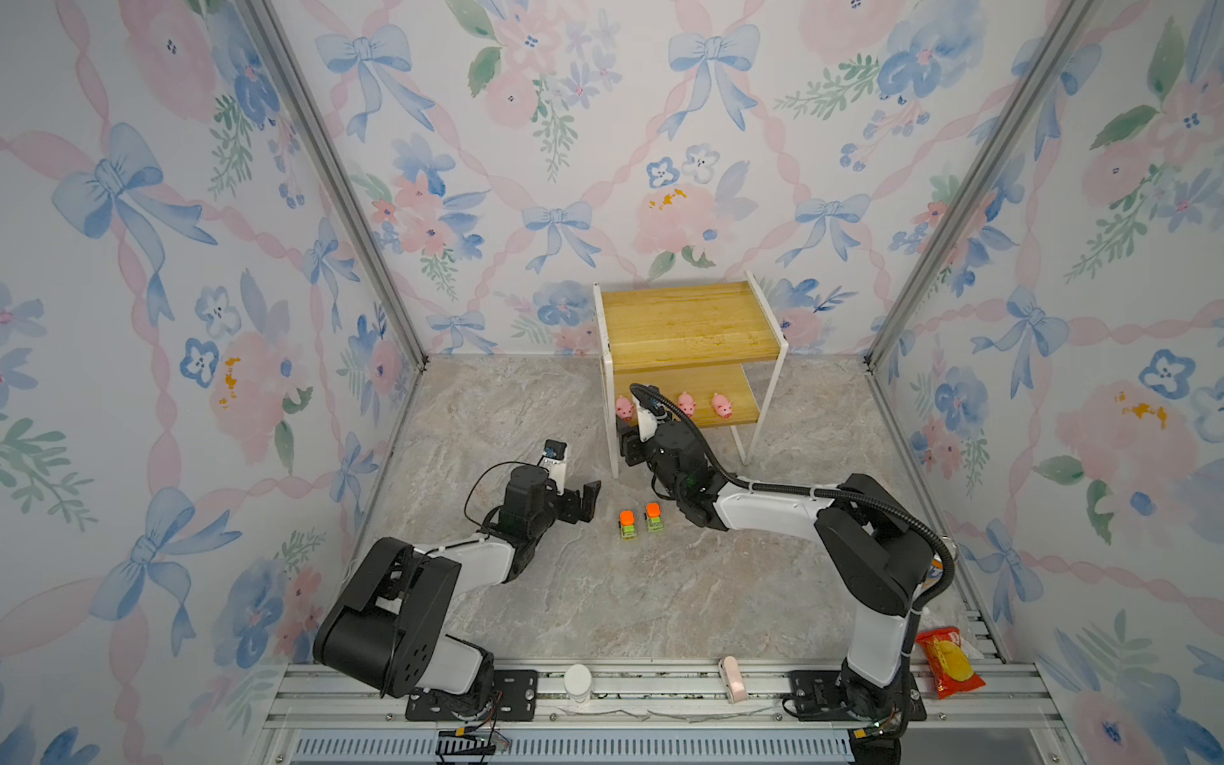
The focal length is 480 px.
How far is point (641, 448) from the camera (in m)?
0.812
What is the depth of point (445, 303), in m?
1.134
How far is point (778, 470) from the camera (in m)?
1.020
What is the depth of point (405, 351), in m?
1.204
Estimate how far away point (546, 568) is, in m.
0.892
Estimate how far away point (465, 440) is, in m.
1.068
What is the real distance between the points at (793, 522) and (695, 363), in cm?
29.7
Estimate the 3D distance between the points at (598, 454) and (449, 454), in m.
0.326
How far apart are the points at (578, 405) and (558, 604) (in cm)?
45.7
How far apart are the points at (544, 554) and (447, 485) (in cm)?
26.4
